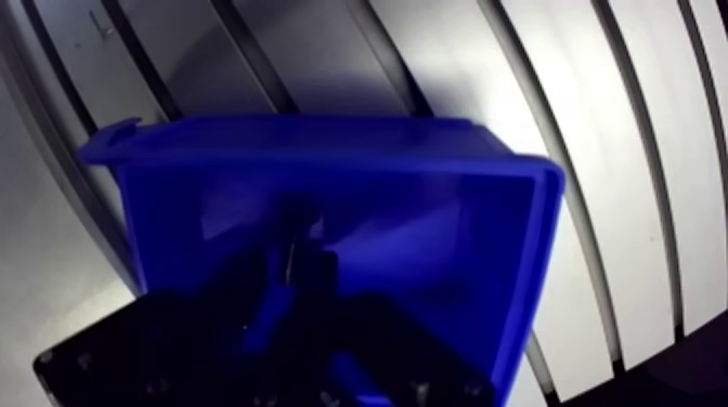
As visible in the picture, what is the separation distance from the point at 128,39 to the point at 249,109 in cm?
7.8

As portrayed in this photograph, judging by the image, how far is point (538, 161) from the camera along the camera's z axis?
10.6cm

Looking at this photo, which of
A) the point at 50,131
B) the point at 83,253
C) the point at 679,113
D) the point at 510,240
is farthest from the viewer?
the point at 83,253

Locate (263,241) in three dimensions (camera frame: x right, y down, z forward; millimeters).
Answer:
(-47, 13, 201)

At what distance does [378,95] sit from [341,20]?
0.121 ft

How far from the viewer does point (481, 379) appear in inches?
3.64

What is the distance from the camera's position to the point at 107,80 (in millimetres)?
176

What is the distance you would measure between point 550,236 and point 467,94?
0.084 metres

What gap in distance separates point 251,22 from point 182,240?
110 mm

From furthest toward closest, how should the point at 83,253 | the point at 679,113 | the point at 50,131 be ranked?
the point at 83,253 > the point at 50,131 > the point at 679,113

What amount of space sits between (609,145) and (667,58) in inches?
2.22

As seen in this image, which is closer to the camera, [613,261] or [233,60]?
[233,60]

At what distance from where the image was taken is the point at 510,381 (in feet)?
0.439

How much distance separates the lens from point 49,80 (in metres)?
0.178

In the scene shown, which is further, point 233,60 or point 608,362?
point 608,362

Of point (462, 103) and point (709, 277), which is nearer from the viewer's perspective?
point (462, 103)

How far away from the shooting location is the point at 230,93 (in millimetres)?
177

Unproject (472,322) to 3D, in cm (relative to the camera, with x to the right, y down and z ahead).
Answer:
(4.9, 4.6, 17.0)

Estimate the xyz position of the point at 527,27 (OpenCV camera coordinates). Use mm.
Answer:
(72, -80, 155)

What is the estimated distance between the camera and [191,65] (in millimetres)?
172

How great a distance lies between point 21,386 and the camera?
275 mm

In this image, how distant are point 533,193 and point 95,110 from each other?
0.208 metres

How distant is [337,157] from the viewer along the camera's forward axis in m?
0.108
